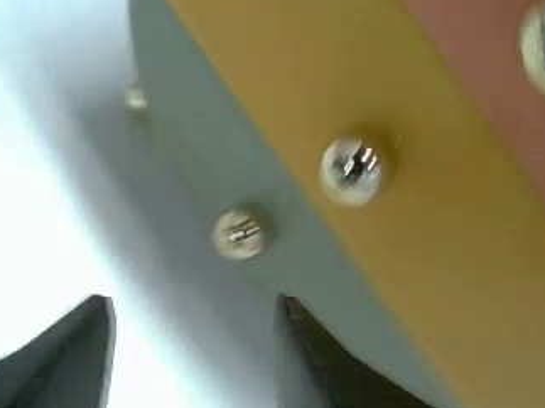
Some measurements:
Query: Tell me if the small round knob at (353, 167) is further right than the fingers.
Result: Yes.
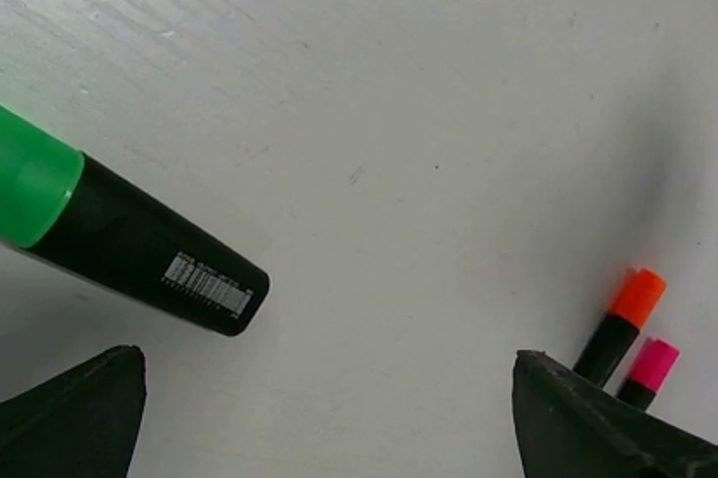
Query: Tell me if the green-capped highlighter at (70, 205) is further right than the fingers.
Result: No.
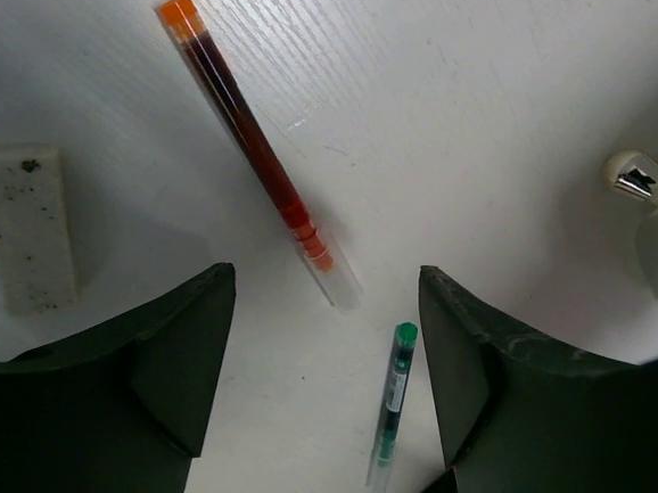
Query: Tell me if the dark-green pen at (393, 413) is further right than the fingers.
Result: Yes.
